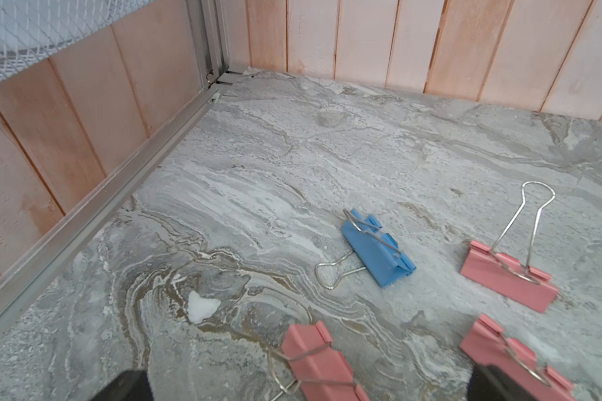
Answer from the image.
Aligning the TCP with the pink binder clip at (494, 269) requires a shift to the right.
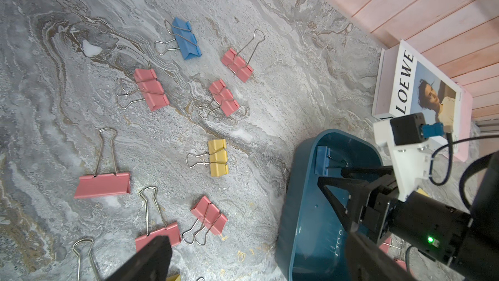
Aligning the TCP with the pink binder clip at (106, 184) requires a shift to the left.
